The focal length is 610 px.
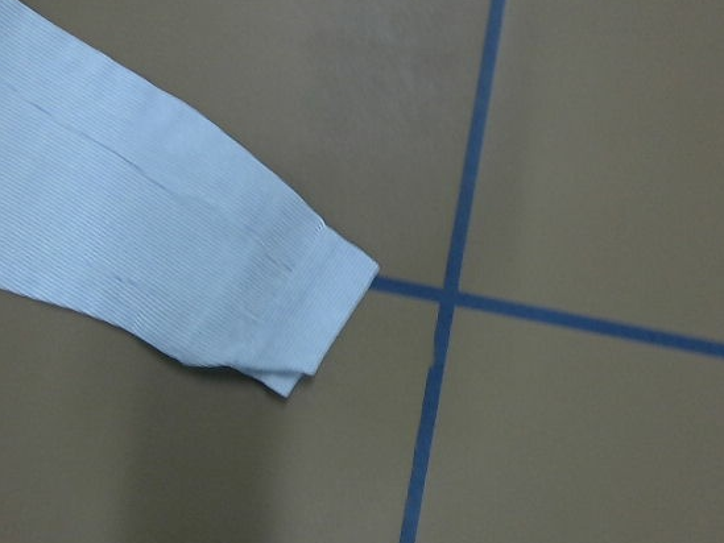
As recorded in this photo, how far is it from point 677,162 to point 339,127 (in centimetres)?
22.9

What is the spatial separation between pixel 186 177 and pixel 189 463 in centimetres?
18.0

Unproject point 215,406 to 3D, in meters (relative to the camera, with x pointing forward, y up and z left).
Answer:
(0.379, -0.085, 0.092)

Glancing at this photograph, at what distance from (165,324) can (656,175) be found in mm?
336

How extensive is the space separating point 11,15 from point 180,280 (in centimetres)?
20.8

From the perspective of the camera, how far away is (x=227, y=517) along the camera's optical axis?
1.217 feet

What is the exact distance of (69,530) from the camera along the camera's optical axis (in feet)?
1.195

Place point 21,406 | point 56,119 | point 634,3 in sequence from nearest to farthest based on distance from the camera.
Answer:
point 21,406 < point 56,119 < point 634,3

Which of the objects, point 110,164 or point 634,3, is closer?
point 110,164

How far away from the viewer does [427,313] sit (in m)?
0.394

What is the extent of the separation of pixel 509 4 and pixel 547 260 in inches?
6.99

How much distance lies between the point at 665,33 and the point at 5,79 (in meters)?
0.443

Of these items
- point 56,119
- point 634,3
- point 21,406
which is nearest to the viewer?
point 21,406

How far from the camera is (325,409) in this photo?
383mm

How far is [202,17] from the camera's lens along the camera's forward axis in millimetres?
409

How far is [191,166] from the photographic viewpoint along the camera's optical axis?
393 mm

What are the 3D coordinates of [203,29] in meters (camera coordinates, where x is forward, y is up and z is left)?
(0.408, 0.161, 0.105)

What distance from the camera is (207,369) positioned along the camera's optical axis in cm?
38.2

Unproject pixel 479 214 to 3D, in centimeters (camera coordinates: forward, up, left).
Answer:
(40.3, 3.8, -7.7)

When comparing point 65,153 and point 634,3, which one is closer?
point 65,153

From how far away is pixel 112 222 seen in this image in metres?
0.389

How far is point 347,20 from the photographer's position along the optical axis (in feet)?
1.360
